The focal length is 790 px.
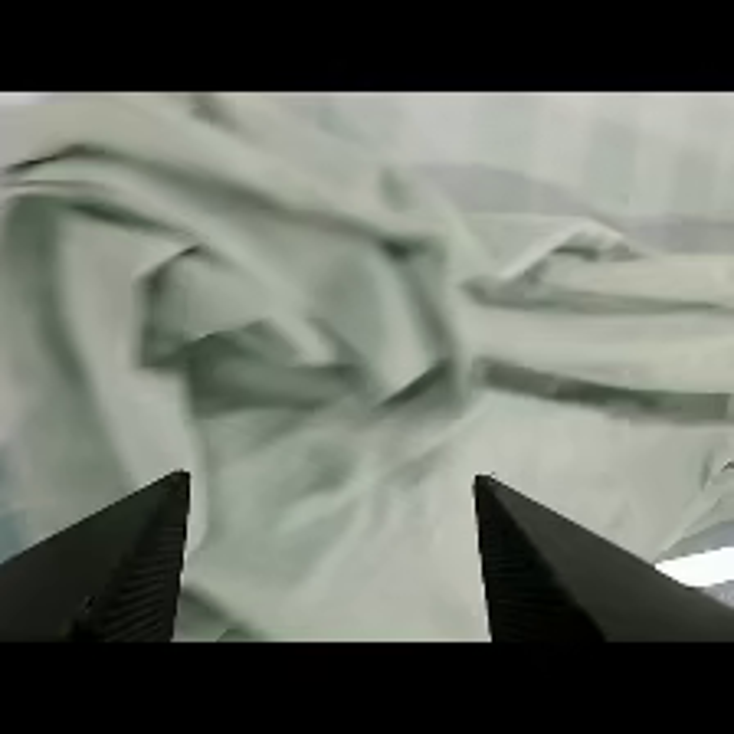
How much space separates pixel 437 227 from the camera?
342 millimetres

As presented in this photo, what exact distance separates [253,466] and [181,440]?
0.03m

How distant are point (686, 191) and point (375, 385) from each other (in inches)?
9.27

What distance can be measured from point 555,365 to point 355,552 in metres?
0.14

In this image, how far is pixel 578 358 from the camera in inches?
16.24

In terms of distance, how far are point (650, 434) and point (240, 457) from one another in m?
0.27

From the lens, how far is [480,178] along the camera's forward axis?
1.151ft

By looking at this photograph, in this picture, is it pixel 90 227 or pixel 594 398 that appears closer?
pixel 90 227

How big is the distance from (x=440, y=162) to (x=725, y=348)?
25.7cm

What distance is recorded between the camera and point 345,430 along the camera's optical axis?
33.2cm

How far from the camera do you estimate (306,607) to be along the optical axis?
334mm

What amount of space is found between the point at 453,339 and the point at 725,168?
8.92 inches

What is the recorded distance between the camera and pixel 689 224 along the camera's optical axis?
45.2 centimetres

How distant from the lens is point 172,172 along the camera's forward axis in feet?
0.88

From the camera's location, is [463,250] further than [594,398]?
No

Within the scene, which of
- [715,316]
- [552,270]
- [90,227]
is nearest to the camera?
[90,227]

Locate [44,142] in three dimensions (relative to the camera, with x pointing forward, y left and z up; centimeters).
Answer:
(24.2, 9.1, 7.3)

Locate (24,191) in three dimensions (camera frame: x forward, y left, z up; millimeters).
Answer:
(241, 97, 58)

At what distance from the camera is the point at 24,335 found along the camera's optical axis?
25.0 cm

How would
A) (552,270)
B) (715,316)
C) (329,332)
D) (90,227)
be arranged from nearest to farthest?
(90,227)
(329,332)
(552,270)
(715,316)

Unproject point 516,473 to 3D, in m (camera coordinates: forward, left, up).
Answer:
(0.401, -0.089, -0.048)

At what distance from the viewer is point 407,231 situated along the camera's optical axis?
1.094 feet

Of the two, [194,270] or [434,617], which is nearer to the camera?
[194,270]
